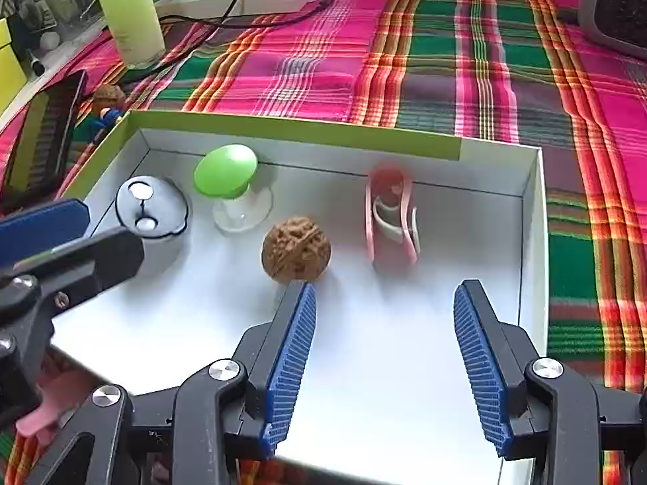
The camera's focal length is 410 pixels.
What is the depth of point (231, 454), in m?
0.061
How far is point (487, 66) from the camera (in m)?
0.281
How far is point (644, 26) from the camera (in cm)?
26.8
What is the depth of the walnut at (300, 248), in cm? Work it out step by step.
Physical size ≈ 2.9 cm
Edges: (262, 252), (330, 246)
Size in pixels = √((330 − 262)² + (252 − 246)²) = 68 px
Distance = focal length × physical size / size in pixels = 410 × 2.9 / 68 = 17.5 cm
